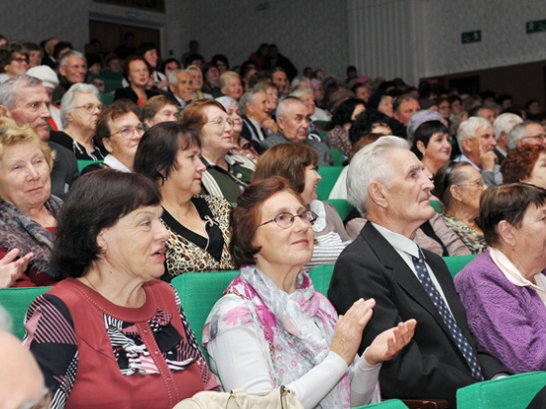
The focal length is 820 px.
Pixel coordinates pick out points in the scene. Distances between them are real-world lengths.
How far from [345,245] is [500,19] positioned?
9.30 meters

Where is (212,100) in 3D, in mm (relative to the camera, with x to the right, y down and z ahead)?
(-306, -526, 4130)

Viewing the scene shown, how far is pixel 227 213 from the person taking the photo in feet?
9.97

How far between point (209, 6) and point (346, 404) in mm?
12939

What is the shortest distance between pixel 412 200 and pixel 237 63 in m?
11.9

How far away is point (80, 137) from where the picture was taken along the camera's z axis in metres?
4.49

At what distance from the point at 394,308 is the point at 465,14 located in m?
10.3

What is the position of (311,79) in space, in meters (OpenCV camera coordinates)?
(0.52, -1.68, 10.98)

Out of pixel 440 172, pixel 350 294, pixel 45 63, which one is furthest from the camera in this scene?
pixel 45 63

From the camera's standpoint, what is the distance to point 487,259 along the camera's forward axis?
2.71m

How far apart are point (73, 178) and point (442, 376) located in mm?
1994

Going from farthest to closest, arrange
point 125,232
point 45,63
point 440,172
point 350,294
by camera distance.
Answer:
1. point 45,63
2. point 440,172
3. point 350,294
4. point 125,232

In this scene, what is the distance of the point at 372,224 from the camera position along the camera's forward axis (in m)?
2.57

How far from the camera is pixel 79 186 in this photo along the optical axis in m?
1.90

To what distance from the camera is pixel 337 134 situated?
6.25m

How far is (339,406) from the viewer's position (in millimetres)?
2136

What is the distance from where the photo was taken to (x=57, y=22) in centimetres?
1240

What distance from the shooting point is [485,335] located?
2572mm

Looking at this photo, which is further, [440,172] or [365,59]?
[365,59]

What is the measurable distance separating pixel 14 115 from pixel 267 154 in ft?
4.62

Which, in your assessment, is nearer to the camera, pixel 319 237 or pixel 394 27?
pixel 319 237

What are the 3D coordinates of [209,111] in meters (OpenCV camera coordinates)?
(-0.31, -0.46, 3.99)

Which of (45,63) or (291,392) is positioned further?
(45,63)
